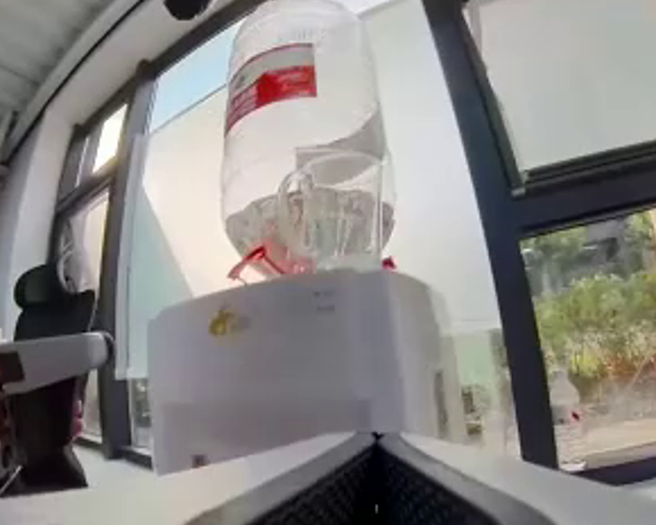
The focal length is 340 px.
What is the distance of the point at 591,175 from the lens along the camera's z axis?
0.610 meters

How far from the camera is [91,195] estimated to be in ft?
6.233

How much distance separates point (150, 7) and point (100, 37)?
46.8 centimetres

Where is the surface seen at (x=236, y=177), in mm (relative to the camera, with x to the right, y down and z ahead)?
(-107, -98, 394)

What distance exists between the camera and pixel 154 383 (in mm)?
351

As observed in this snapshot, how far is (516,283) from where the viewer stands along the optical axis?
2.200ft

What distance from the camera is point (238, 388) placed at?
287 mm

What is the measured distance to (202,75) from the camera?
1.593 meters

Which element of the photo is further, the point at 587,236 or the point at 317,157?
the point at 587,236

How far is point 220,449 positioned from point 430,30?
112.6 centimetres

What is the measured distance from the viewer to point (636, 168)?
22.11 inches

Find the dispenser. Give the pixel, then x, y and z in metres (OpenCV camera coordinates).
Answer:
(301, 354), at (-0.021, 0.070, 0.262)

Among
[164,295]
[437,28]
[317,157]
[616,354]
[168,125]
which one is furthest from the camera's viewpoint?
[168,125]

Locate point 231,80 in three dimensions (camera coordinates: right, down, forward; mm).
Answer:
(-136, -247, 441)

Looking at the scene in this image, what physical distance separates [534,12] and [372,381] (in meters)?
1.153

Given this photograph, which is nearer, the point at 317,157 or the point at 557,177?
the point at 317,157

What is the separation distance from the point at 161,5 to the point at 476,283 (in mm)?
1997

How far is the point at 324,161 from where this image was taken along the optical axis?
372 mm
